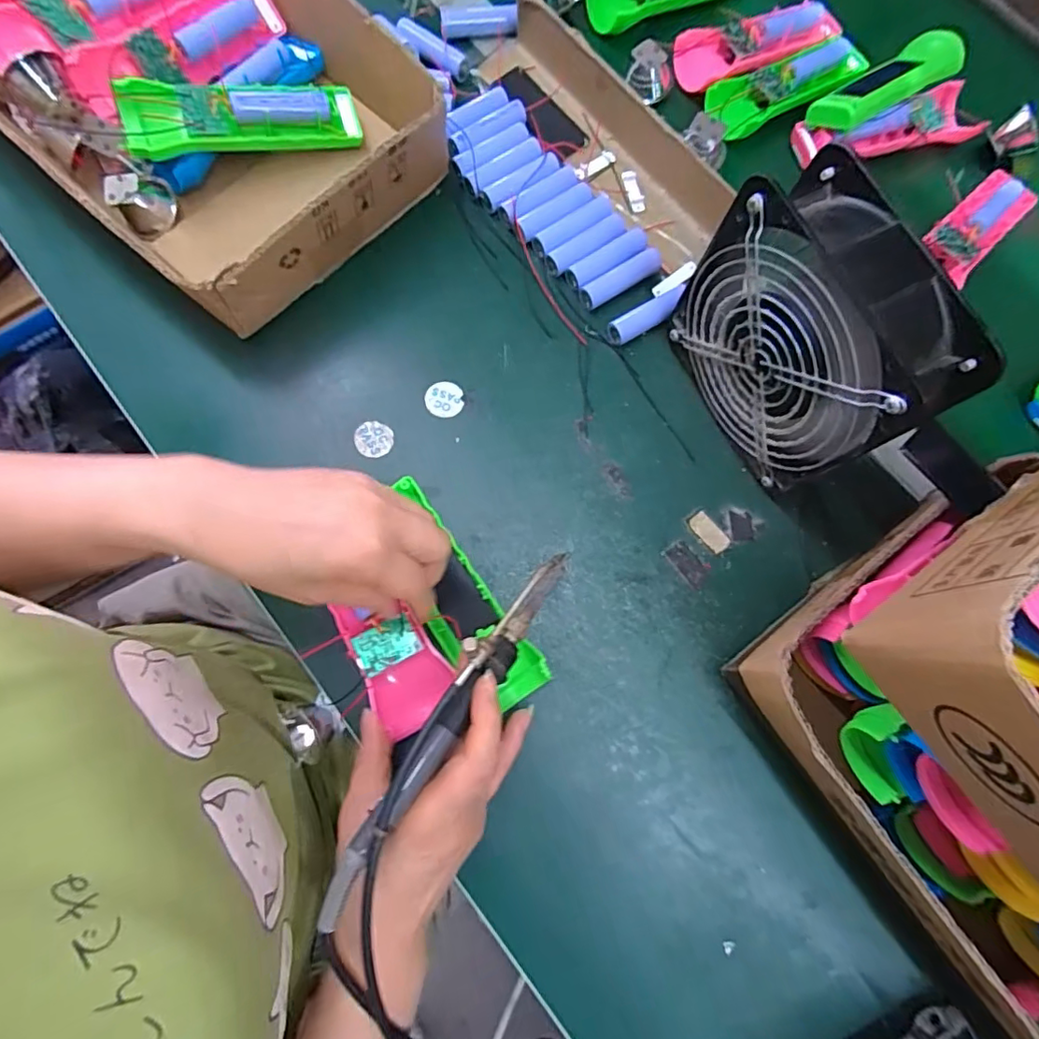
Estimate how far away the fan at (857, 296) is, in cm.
33.4
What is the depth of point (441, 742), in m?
0.262
